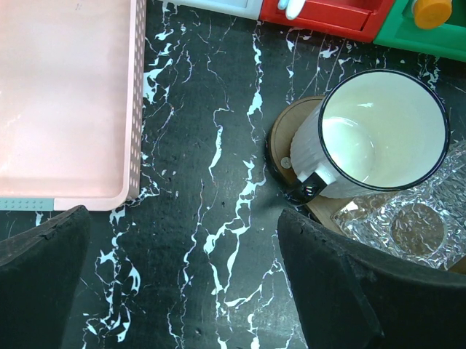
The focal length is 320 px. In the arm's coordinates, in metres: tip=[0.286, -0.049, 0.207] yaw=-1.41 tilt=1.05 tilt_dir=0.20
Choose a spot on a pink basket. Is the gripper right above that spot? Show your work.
Pink basket: at (25, 125)
Spot straight below the gripper: (197, 224)
Gap right in the image ≈ -0.200 m
Gap up in the image ≈ 0.114 m
Image right, in the arm's axes = (cos(yaw), sin(yaw)) = (cos(-1.41), sin(-1.41)) = (0.160, -0.987)
Image up, in the arm's axes = (-sin(yaw), cos(yaw)) = (0.987, 0.160)
Move = gap right × image right + gap up × image up = -0.200 × (0.160, -0.987) + 0.114 × (0.987, 0.160) = (0.081, 0.216) m
New position = tip + move = (0.286, -0.049) + (0.081, 0.216) = (0.367, 0.167) m
Length of the move = √(0.081² + 0.216²) = 0.231 m
Lined up (within 0.02 m)? 0.231 ≥ 0.02, so no
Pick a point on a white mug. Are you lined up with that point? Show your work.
White mug: at (370, 145)
Spot straight below the gripper: (197, 224)
Gap right in the image ≈ 0.168 m
Gap up in the image ≈ 0.073 m
Image right, in the arm's axes = (cos(yaw), sin(yaw)) = (cos(-1.41), sin(-1.41)) = (0.160, -0.987)
Image up, in the arm's axes = (-sin(yaw), cos(yaw)) = (0.987, 0.160)
Move = gap right × image right + gap up × image up = 0.168 × (0.160, -0.987) + 0.073 × (0.987, 0.160) = (0.099, -0.154) m
New position = tip + move = (0.286, -0.049) + (0.099, -0.154) = (0.385, -0.203) m
Length of the move = √(0.099² + (-0.154)²) = 0.183 m
Lined up (within 0.02 m)? 0.183 ≥ 0.02, so no
